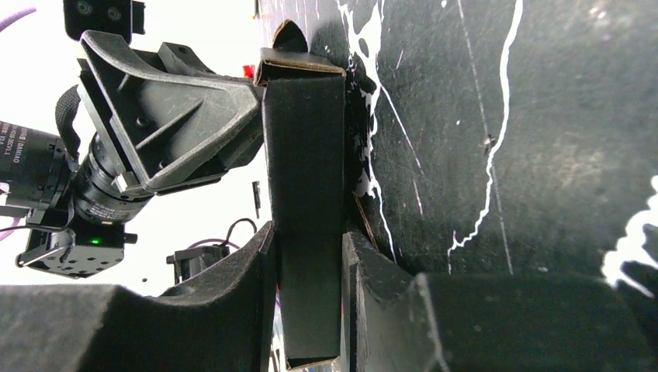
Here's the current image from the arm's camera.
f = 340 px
**distance from camera to pixel (93, 257)? No need to be exact.**
28 centimeters.

**How big is the depth gap between pixel (365, 198) and pixel (420, 177)? No need to be exact.**
4 centimeters.

**Distance of pixel (625, 198) from camera < 7 centimeters?**
Yes.

